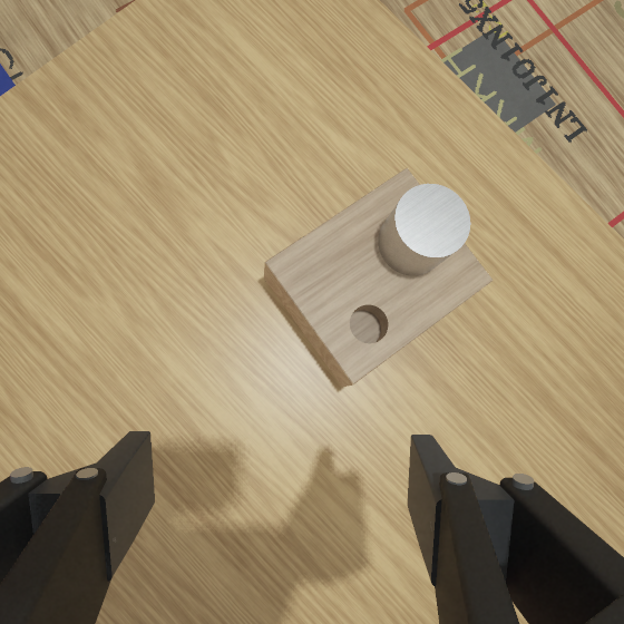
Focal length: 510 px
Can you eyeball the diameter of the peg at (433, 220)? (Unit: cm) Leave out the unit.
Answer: 3.4
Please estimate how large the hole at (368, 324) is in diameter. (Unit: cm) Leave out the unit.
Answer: 1.9
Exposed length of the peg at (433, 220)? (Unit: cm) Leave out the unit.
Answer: 3.3
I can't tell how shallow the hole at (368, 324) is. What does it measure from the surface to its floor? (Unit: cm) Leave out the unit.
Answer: 1.5
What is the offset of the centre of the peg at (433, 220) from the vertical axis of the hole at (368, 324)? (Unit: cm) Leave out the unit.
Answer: 4.8
